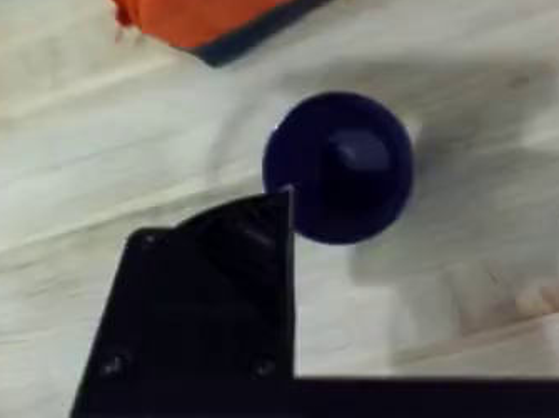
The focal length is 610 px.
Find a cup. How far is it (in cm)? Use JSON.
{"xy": [339, 165], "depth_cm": 34.7}
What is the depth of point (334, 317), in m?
0.41
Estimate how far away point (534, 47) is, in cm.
38.6
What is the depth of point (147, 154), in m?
0.43
